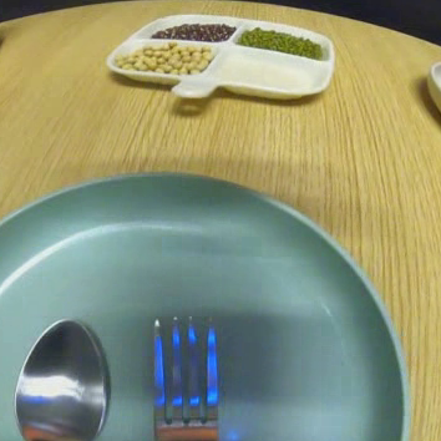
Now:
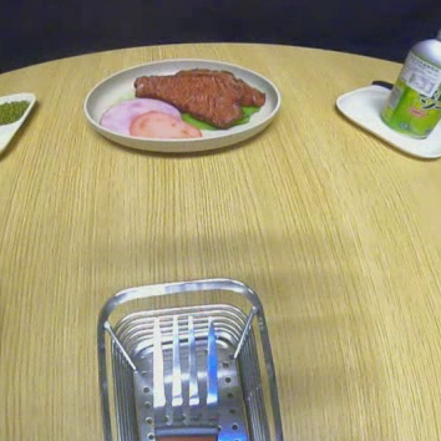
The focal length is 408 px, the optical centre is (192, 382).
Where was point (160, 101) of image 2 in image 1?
out of view
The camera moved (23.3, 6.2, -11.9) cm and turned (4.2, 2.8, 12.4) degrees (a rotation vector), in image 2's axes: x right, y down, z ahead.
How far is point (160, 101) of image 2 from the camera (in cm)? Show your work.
Match in image 1: out of view, so can't triangulate
Estimated depth ≈ 34.0 cm
